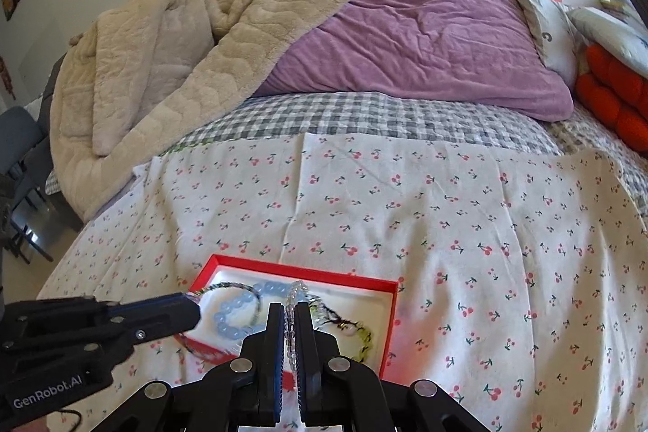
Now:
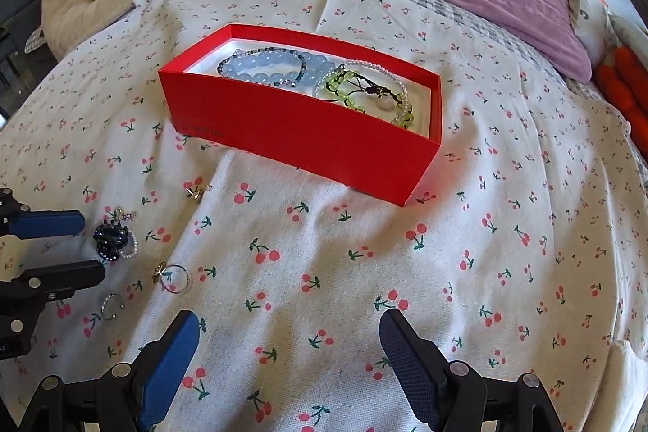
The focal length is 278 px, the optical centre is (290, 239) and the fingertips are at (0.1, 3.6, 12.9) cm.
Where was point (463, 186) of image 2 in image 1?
[429, 375]
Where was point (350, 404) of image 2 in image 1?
out of view
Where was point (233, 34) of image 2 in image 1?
[219, 263]
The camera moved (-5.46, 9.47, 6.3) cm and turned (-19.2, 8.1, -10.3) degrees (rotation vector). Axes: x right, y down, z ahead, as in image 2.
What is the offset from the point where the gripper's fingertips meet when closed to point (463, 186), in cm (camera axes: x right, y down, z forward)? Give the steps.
Match in image 1: (429, 375)
Lens distortion: too large to triangulate
Estimated depth ≈ 16.3 cm
Right of the camera ≈ 12.0 cm
Down from the camera ≈ -3.7 cm
From the fingertips = (right, down, depth) − fingertips = (12.0, -3.7, 16.3) − (0.1, 3.6, 12.9) = (11.9, -7.3, 3.4) cm
Between the fingers? no
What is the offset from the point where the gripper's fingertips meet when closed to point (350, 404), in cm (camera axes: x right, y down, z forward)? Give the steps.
Match in image 1: out of view, so can't triangulate
Estimated depth ≈ 11.3 cm
Right of the camera ≈ 2.9 cm
Down from the camera ≈ 7.8 cm
From the fingertips = (right, down, depth) − fingertips = (2.9, 7.8, 11.3) − (0.1, 3.6, 12.9) = (2.8, 4.2, -1.6) cm
Between the fingers? no
